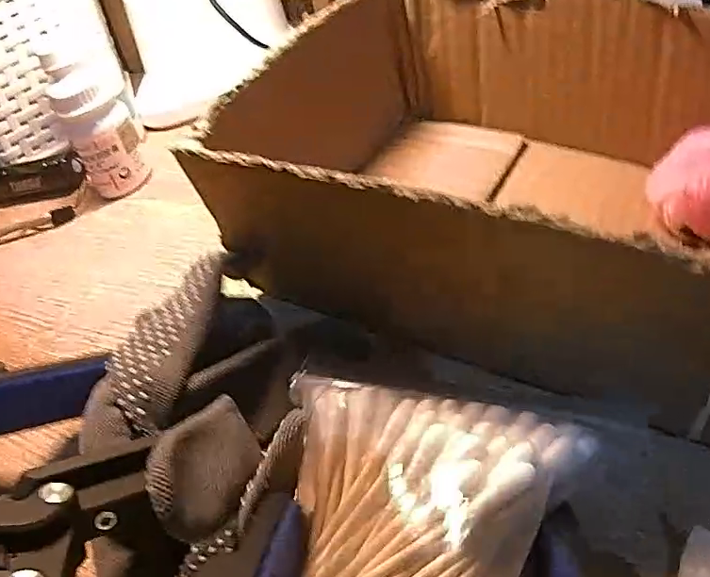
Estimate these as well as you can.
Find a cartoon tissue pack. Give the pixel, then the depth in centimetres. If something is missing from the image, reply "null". null
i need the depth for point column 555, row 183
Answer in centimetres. 20.3 cm
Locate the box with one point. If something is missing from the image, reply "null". column 610, row 301
